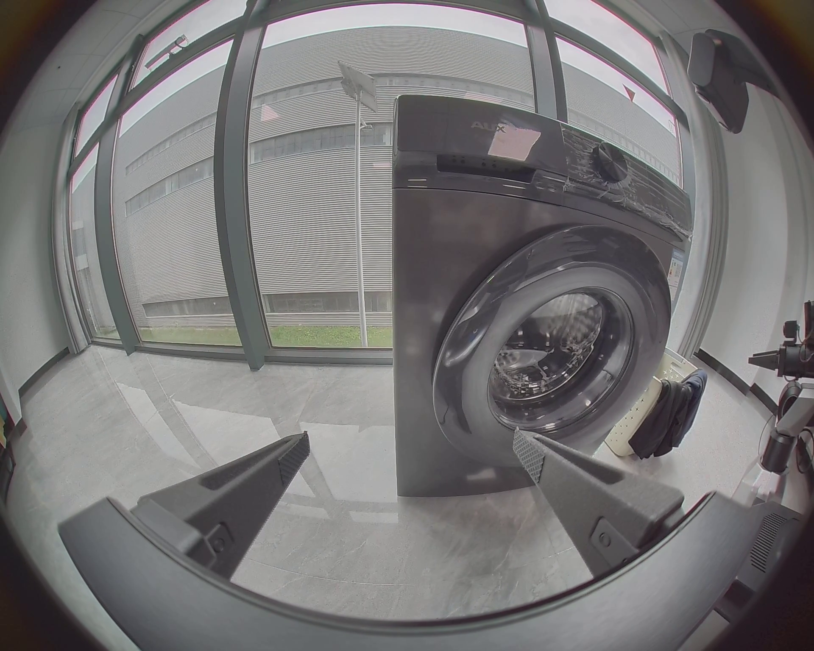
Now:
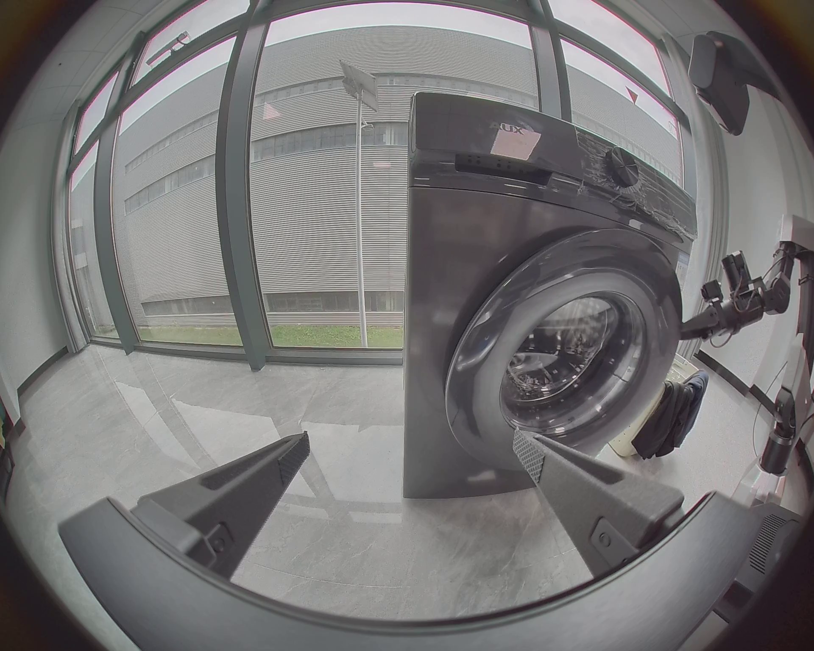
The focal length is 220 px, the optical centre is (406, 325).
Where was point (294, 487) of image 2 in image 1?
[293, 487]
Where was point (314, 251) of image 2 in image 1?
[313, 252]
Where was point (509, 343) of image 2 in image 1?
[496, 339]
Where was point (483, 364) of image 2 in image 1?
[470, 360]
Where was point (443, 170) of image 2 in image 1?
[427, 171]
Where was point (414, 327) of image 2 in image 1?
[403, 324]
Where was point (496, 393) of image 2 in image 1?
[483, 389]
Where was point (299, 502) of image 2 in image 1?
[299, 501]
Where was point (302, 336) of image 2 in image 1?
[301, 336]
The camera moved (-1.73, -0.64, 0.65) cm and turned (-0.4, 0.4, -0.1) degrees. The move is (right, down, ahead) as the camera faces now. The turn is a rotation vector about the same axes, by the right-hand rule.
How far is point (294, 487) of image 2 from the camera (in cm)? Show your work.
Match in image 1: (293, 487)
Lens distortion: too large to triangulate
Depth ~ 52.0 cm
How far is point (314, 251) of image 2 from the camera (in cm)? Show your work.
Match in image 1: (313, 252)
Lens distortion: small
With the camera's turn undone = (313, 252) rotated by (0.4, -0.4, 0.1) degrees = (311, 250)
Disparity in x = 311 - 314 = -3 px, too small to triangulate
Depth ~ 95.6 cm
